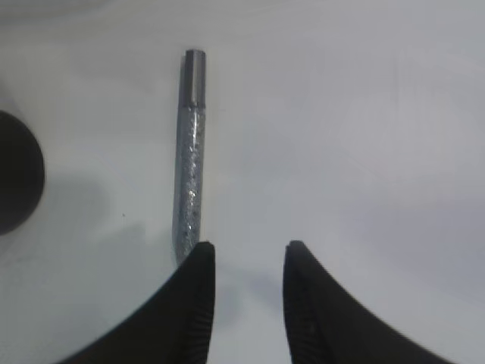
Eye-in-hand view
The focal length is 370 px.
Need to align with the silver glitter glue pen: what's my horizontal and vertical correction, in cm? 3.4 centimetres to the left / 1.6 centimetres up
